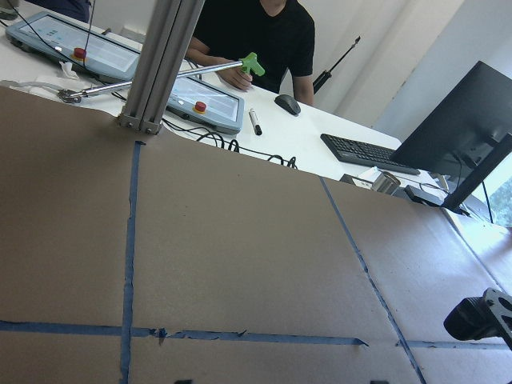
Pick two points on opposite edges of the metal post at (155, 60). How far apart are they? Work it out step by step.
Real size ≈ 5.9 cm
Edges: (140, 55), (178, 68)
Size in pixels = √((178 − 140)² + (68 − 55)²) = 40 px
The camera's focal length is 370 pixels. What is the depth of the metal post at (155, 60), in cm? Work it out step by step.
Depth = focal length × real size / size in pixels = 370 × 5.9 / 40 = 54.6 cm
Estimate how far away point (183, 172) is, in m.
0.62
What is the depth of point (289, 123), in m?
1.27
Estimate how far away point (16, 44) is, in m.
0.87
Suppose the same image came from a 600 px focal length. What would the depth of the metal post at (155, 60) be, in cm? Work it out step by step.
Depth = focal length × real size / size in pixels = 600 × 5.9 / 40 = 88.5 cm
